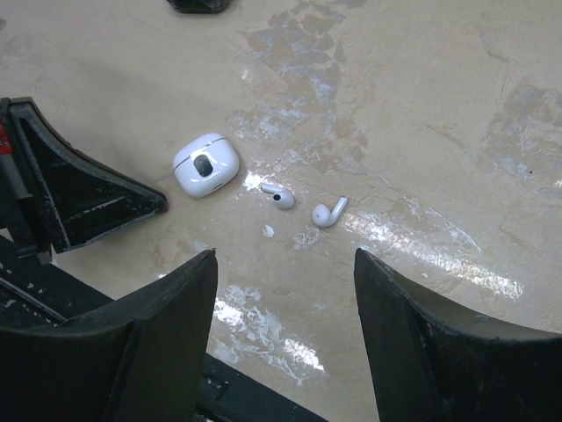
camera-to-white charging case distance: 28 centimeters.
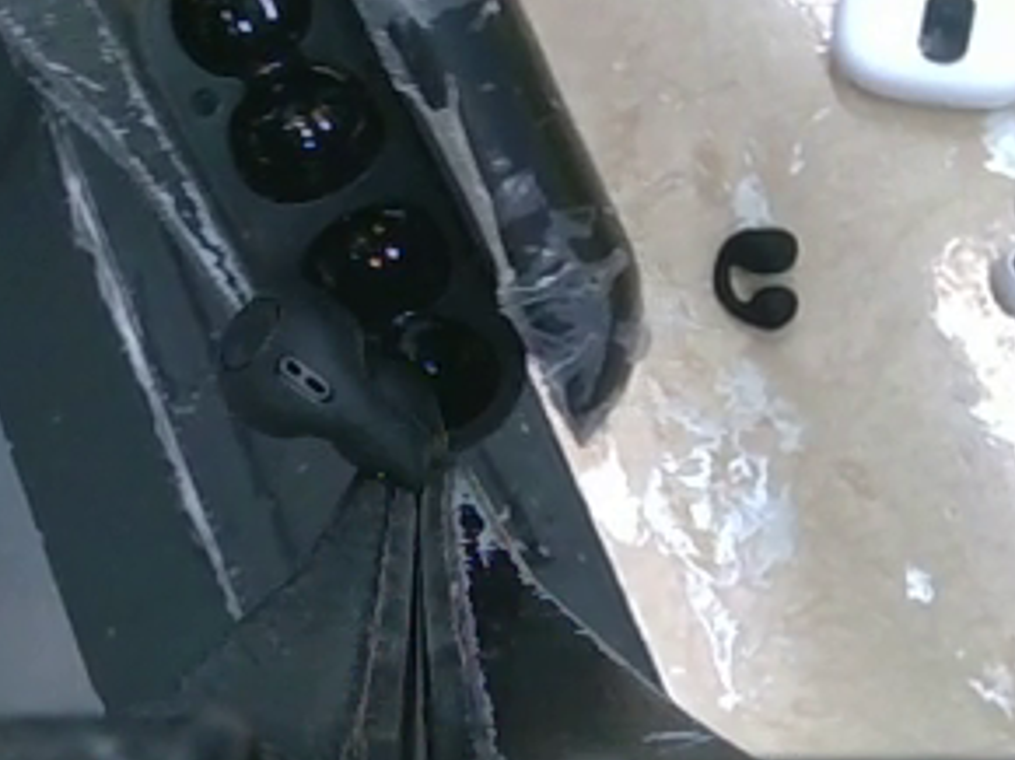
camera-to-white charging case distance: 34 centimeters.
